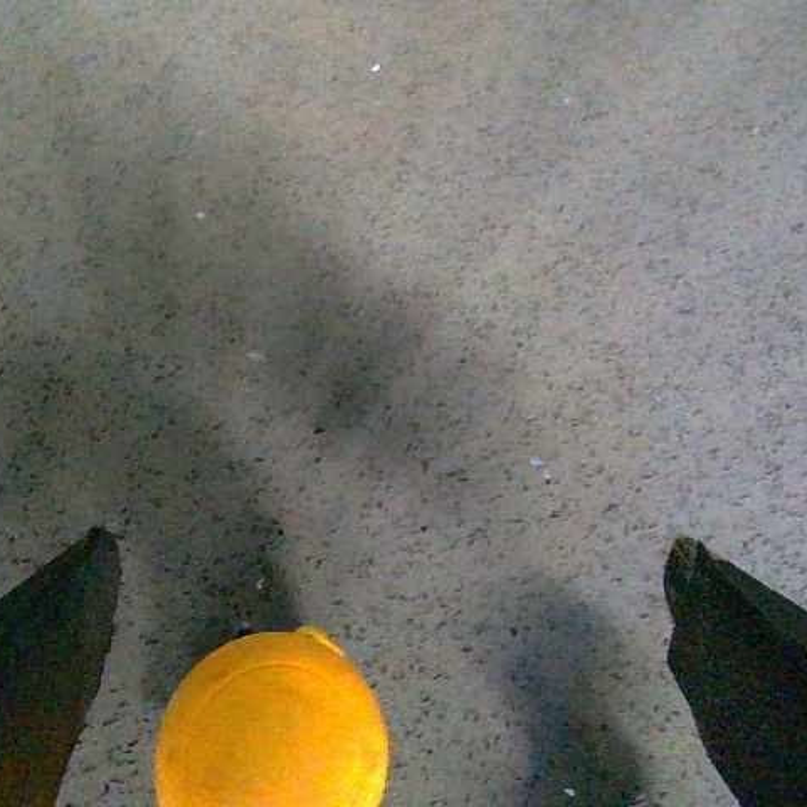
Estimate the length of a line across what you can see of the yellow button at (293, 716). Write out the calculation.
Real size ~ 3.4 cm
Edge pixels: (163, 716), (384, 716)
Size in the image = 384 - 163 = 221 px
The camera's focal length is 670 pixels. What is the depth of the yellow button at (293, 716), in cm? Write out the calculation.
Depth = focal length * real size / size in the image = 670 * 3.4 / 221 = 10.3 cm
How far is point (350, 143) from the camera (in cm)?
25.7
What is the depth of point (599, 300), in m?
0.246
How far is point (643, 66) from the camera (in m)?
0.309
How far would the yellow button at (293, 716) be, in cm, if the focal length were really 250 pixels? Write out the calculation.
Depth = focal length * real size / size in the image = 250 * 3.4 / 221 = 3.8 cm
